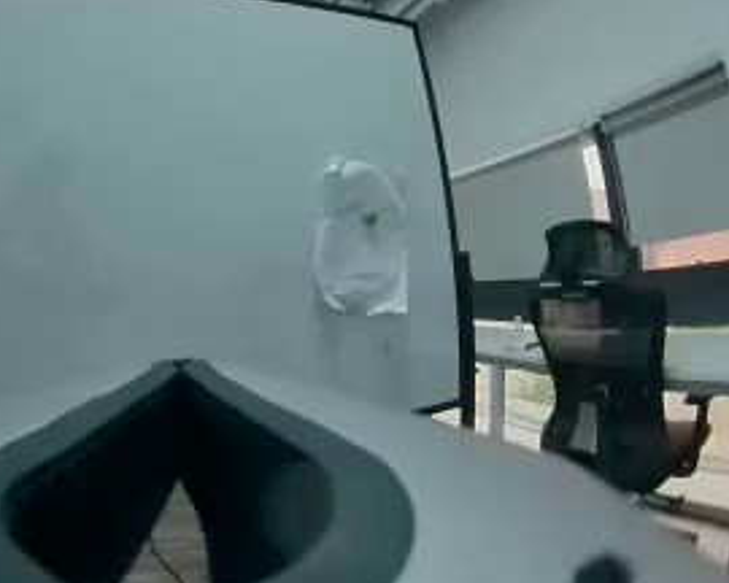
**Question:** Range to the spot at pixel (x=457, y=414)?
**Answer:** Approximately 998 millimetres

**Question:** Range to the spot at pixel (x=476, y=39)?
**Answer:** Approximately 2570 millimetres

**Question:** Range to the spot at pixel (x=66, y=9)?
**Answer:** Approximately 478 millimetres

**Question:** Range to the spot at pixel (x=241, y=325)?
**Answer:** Approximately 700 millimetres

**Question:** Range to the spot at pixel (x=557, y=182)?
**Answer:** Approximately 2470 millimetres

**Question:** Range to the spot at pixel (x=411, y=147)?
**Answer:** Approximately 910 millimetres

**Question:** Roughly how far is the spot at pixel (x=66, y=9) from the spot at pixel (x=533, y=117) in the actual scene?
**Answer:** Approximately 2560 millimetres

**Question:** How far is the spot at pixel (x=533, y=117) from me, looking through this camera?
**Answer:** Approximately 2445 millimetres

